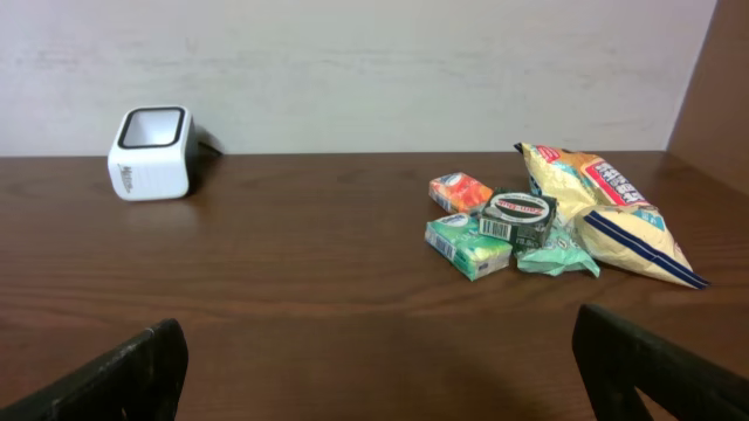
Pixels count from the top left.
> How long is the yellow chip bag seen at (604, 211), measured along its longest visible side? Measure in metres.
0.196 m.
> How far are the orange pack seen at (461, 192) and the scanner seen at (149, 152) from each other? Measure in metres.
0.368 m.
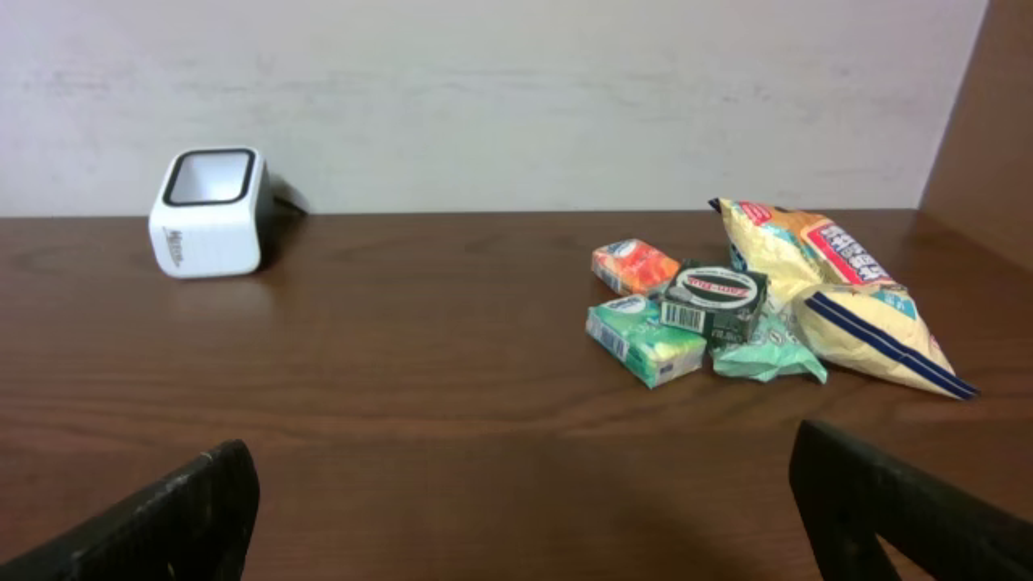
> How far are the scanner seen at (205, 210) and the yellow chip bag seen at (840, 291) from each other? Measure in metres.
0.490 m.
